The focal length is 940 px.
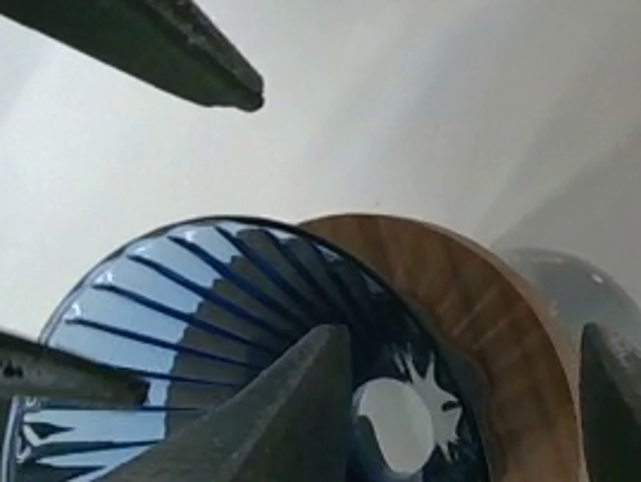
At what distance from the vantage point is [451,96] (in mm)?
343

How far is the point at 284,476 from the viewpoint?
101 mm

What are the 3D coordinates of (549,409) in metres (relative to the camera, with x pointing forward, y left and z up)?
(0.185, -0.047, -0.034)

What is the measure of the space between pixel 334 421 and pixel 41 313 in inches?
12.64

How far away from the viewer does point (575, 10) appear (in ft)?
1.056

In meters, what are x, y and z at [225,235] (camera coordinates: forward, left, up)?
(0.167, 0.016, 0.001)

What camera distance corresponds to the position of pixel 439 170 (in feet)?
1.133

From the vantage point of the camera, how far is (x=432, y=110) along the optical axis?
1.137 feet

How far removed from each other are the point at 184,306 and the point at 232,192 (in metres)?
0.204

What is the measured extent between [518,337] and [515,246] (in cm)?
14.7

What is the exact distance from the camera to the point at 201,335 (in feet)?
0.630

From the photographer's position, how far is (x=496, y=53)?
335 millimetres

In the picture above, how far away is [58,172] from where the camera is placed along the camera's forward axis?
0.428 meters

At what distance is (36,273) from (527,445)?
0.975 ft

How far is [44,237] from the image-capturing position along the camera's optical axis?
1.415 ft

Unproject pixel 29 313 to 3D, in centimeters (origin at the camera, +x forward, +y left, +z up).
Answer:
(43.5, 12.6, -3.2)

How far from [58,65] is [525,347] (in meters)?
0.303
